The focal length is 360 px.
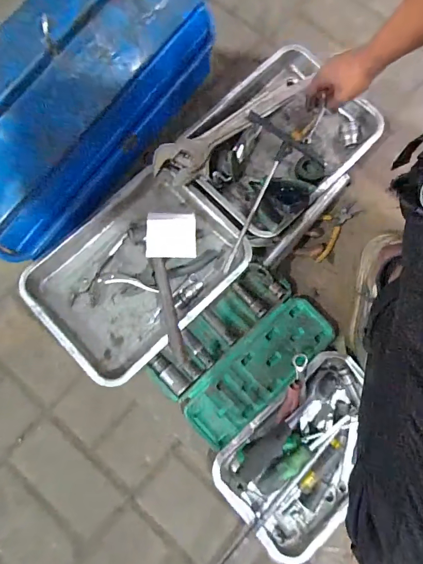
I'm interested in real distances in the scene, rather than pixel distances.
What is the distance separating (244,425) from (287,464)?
0.288 feet

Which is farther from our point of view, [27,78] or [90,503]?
[90,503]

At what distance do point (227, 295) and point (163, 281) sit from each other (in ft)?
0.39

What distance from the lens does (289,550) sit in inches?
22.48

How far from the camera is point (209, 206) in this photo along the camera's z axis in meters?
0.66

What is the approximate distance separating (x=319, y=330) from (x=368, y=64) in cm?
42.3

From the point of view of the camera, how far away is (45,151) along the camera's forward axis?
1.840 feet

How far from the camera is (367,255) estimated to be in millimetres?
619

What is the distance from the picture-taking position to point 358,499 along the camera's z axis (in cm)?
32.6

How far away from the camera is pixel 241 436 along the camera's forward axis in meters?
0.60

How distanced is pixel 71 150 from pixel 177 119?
0.24 m

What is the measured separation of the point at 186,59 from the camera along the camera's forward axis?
643mm

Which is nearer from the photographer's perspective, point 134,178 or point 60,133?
point 60,133

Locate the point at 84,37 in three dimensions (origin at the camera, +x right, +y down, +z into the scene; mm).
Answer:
(-179, -343, 509)

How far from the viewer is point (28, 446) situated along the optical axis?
631 mm

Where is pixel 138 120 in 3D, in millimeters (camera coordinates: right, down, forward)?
(-126, -278, 626)

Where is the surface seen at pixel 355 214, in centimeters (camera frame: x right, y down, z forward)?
(28.2, -13.3, 70.9)

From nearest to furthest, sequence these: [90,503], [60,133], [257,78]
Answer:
[60,133], [90,503], [257,78]

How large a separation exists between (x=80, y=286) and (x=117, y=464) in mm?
318

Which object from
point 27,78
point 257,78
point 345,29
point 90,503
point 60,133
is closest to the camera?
point 27,78

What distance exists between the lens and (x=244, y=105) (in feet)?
2.35

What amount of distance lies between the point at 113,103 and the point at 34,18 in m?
0.16

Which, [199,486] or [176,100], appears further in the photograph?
[176,100]
